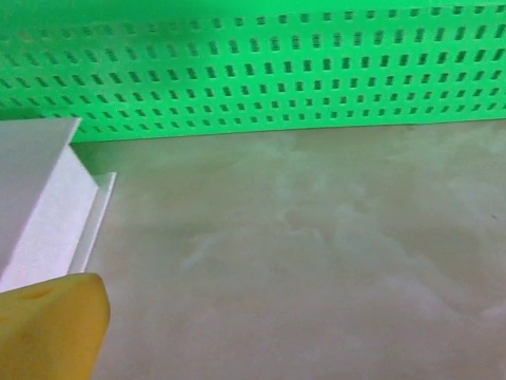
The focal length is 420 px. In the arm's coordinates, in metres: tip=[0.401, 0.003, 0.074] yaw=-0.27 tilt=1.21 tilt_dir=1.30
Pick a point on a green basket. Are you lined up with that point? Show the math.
Green basket: at (316, 69)
Where the gripper would land if it went straight down: (313, 374)
Offset right in the image ≈ 0.001 m
Offset up in the image ≈ 0.091 m
Image right, in the arm's axes = (cos(yaw), sin(yaw)) = (cos(-0.27), sin(-0.27)) = (0.964, -0.267)
Image up, in the arm's axes = (-sin(yaw), cos(yaw)) = (0.267, 0.964)
Move = offset right × image right + offset up × image up = 0.001 × (0.964, -0.267) + 0.091 × (0.267, 0.964) = (0.025, 0.087) m
Target = tip + move = (0.401, 0.003) + (0.025, 0.087) = (0.426, 0.090) m
Length of the move = √(0.025² + 0.087²) = 0.091 m
Lined up (within 0.02 m)? 0.091 ≥ 0.02, so no
